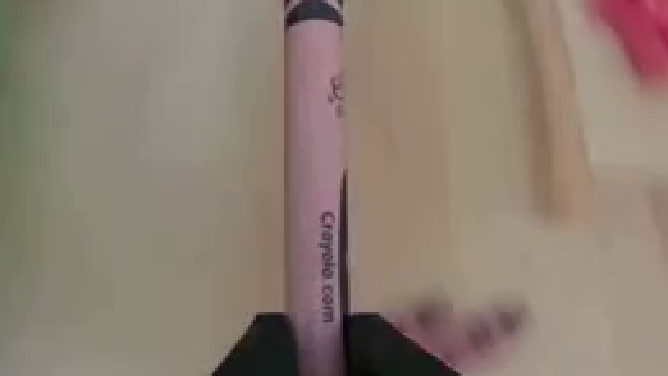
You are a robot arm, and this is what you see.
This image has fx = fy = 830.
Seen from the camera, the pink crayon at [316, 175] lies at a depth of 109 millimeters.
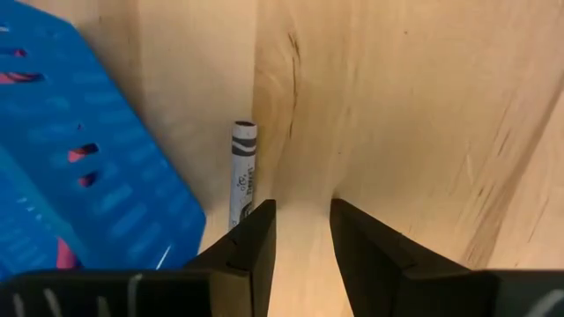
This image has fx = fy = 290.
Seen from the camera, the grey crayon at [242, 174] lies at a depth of 101 millimeters.
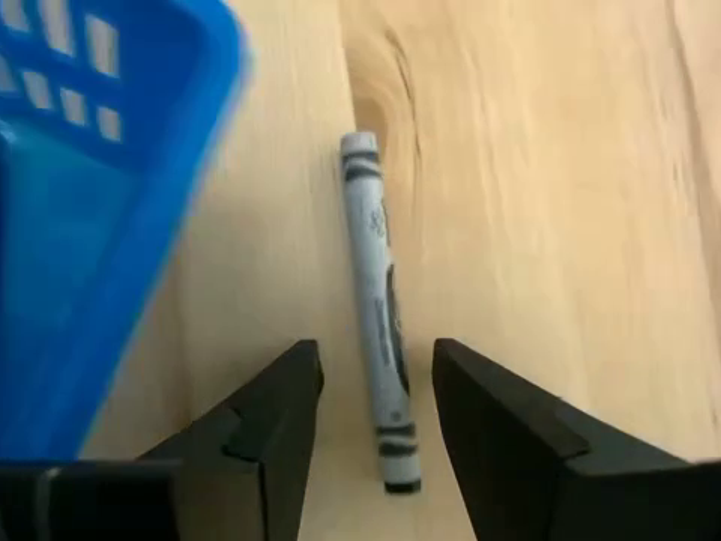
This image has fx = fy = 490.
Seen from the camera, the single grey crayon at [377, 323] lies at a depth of 100 millimeters.
